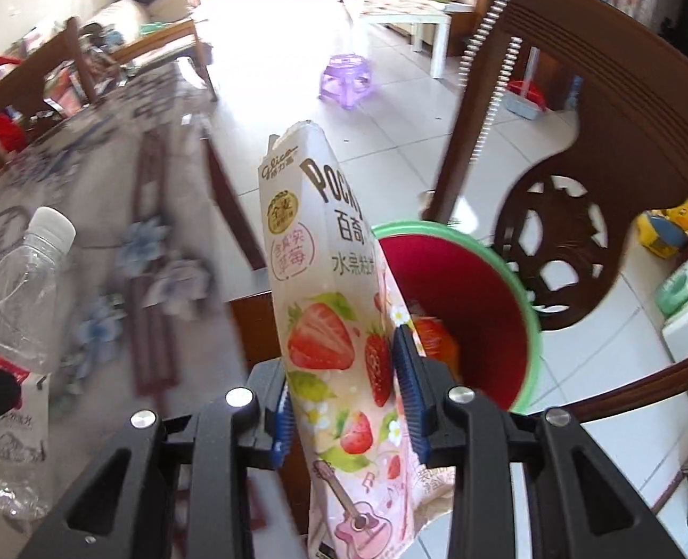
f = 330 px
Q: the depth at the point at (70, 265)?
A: Looks like 25.9cm.
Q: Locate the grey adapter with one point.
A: There isn't a grey adapter in this view.
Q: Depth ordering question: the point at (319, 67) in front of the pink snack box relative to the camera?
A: No
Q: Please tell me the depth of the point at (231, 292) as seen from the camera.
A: Depth: 107.7cm.
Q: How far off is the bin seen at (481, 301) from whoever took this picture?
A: 36.9cm from the camera.
